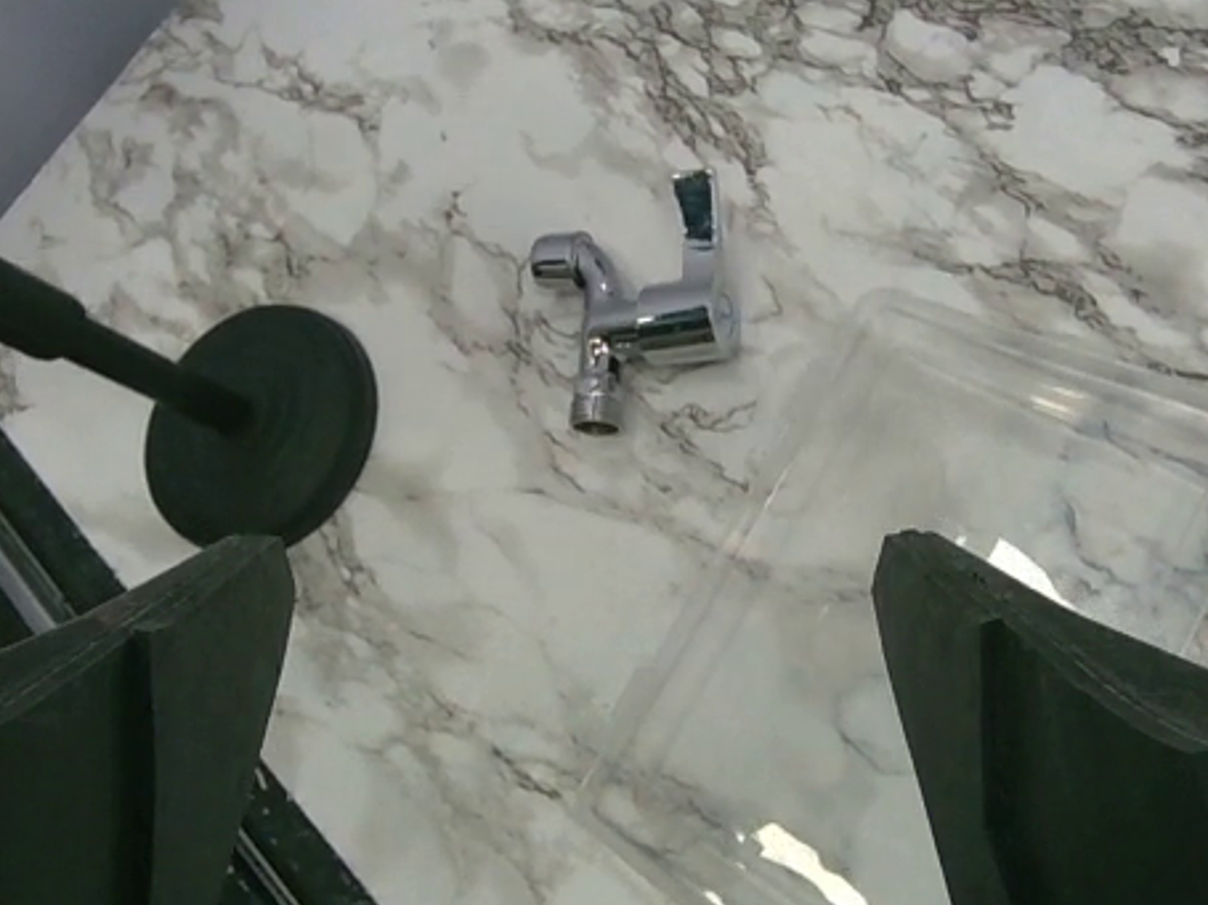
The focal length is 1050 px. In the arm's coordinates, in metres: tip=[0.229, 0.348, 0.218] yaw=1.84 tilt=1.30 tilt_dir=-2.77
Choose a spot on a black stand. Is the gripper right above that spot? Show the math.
Black stand: pixel (258, 444)
Where the gripper would land: (832, 728)
Offset right in the image ~ -0.219 m
Offset up in the image ~ 0.122 m
Image right, in the arm's axes = (cos(yaw), sin(yaw)) = (cos(1.84), sin(1.84)) = (-0.266, 0.964)
Image up, in the arm's axes = (-sin(yaw), cos(yaw)) = (-0.964, -0.266)
Move = offset right * image right + offset up * image up = -0.219 * (-0.266, 0.964) + 0.122 * (-0.964, -0.266) = (-0.059, -0.244) m
Target = tip + move = (0.229, 0.348) + (-0.059, -0.244) = (0.170, 0.104) m
Length of the move = sqrt((-0.059)**2 + (-0.244)**2) = 0.251 m
Lined up (within 0.02 m)? 0.251 >= 0.02, so no
